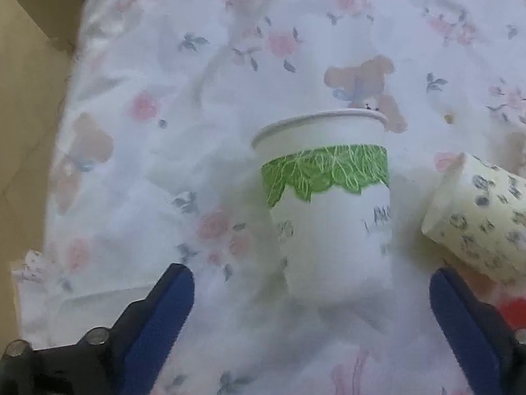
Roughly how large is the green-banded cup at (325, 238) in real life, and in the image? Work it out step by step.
Physical span: about 8.4 cm
Opposite edges: (318, 112), (330, 306)
Apparent span = sqrt((330 - 318)^2 + (306 - 112)^2) = 194 px
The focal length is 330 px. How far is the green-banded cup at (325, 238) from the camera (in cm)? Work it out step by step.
Distance = focal length * physical span / apparent span = 330 * 8.4 / 194 = 14.3 cm
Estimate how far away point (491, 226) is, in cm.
14.5
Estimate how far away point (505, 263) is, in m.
0.146
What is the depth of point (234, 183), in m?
0.189
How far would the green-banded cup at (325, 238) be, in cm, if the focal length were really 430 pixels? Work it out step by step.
Distance = focal length * physical span / apparent span = 430 * 8.4 / 194 = 18.6 cm
